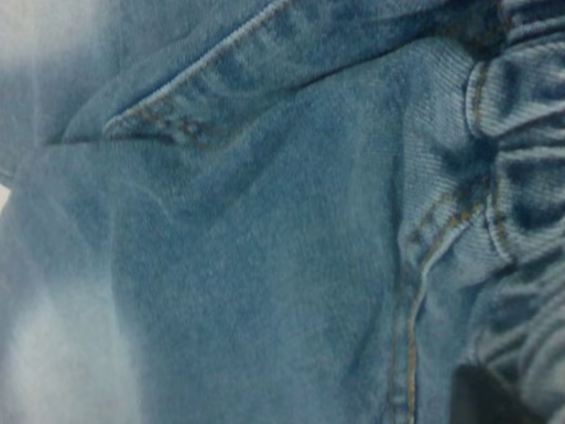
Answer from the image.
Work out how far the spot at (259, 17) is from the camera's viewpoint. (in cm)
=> about 26.6 cm
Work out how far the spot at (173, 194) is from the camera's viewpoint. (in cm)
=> about 33.5 cm
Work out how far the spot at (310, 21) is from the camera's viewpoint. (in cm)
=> about 25.1 cm
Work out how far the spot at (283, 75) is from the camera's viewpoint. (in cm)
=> about 27.2 cm
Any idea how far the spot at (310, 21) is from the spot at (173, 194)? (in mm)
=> about 123 mm
